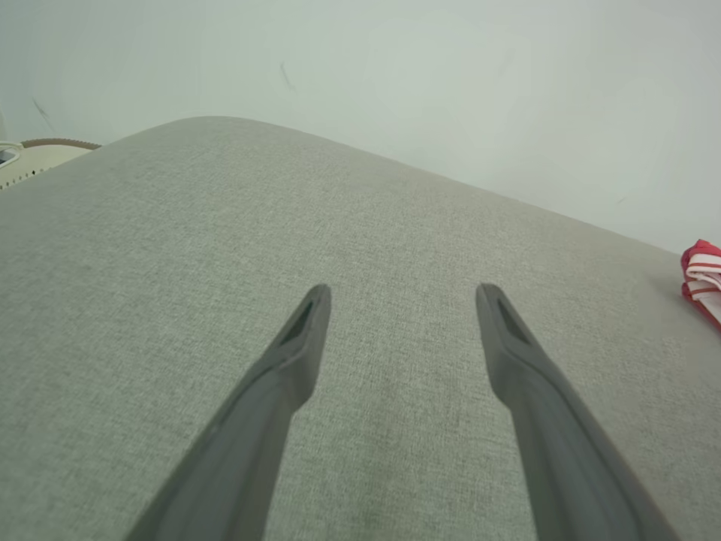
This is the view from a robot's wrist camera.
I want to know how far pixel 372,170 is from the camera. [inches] 14.5 in
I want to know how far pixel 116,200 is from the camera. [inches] 10.1 in
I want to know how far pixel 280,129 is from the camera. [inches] 17.2 in
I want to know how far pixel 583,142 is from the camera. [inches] 20.1 in
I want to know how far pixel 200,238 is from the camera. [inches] 9.3 in
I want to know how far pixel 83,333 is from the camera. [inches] 6.9 in
